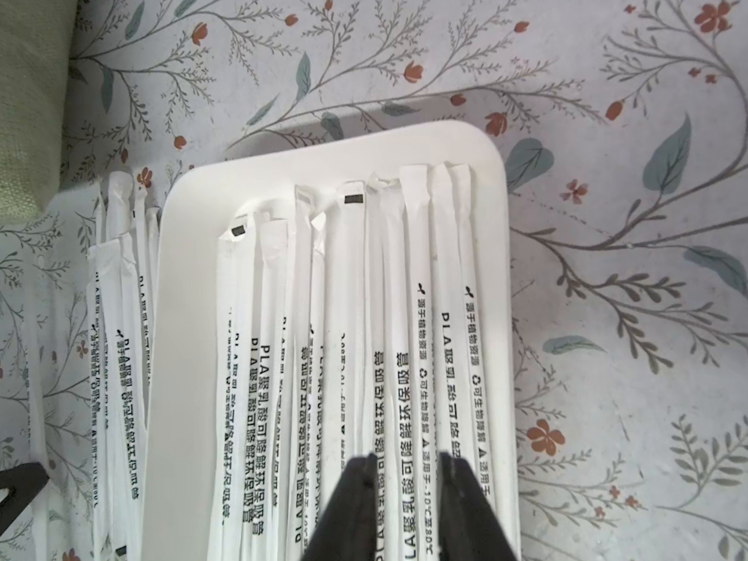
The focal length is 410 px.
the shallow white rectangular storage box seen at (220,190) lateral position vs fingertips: Left 10.6 centimeters.
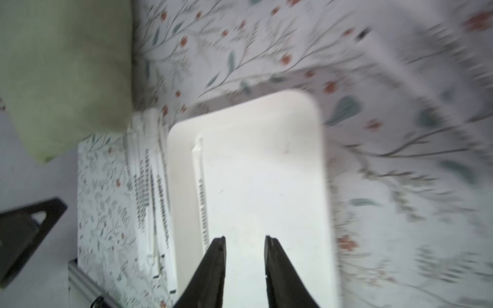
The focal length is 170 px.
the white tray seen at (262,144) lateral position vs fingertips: Right 2.0 centimeters.
